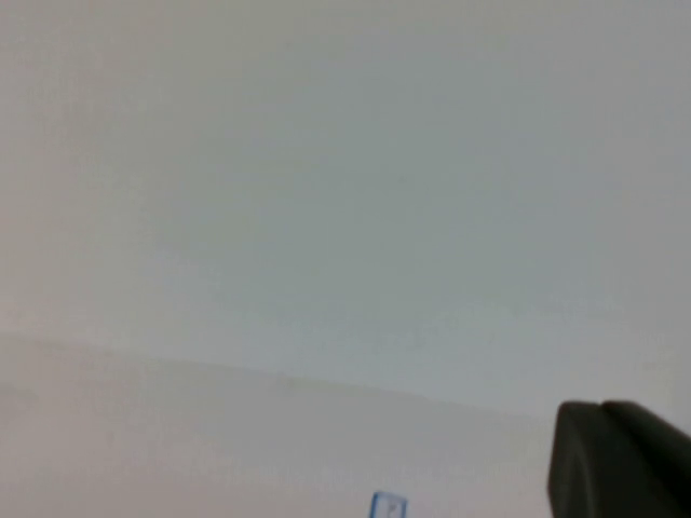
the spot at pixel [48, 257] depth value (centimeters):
55
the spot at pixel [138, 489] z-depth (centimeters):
45
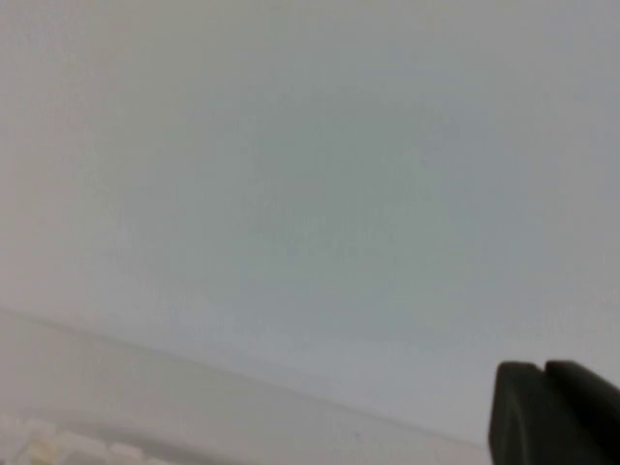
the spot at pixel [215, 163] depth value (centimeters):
38
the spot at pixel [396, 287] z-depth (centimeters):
38
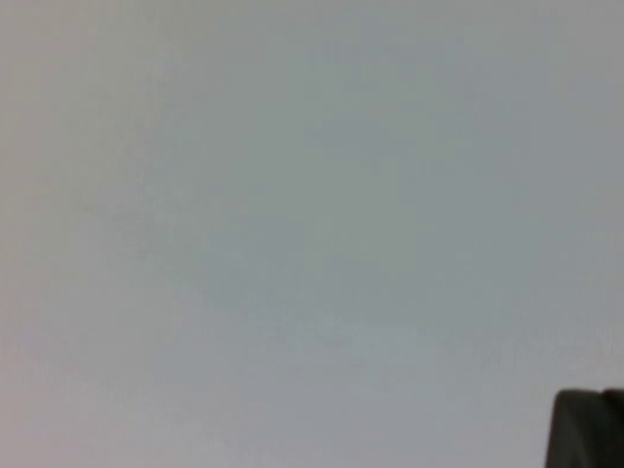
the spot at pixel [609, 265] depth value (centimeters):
37
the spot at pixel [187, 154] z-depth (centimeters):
36
